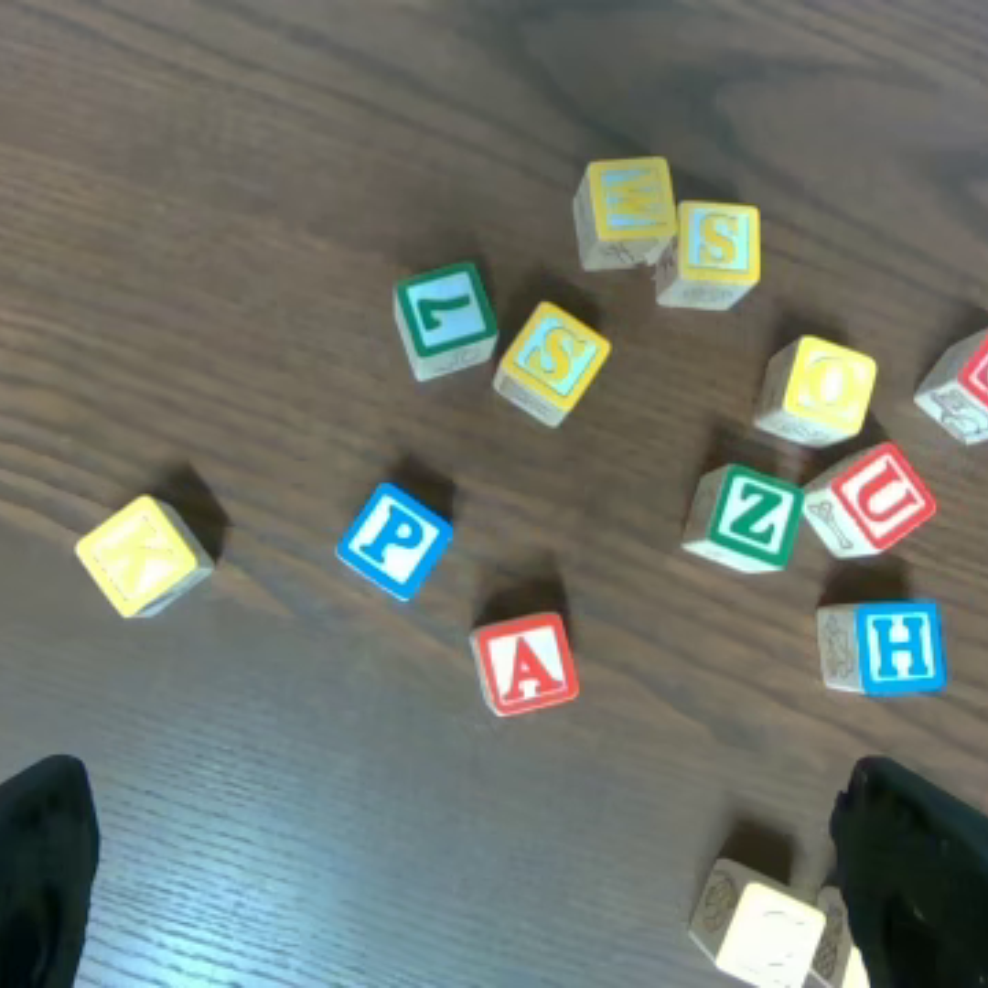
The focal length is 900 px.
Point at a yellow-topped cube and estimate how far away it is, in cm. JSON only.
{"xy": [627, 209], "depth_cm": 32.3}
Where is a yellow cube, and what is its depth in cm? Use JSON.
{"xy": [553, 360], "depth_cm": 31.4}
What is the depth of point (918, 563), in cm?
34.4
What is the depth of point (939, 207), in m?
0.365
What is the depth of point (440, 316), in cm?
31.3
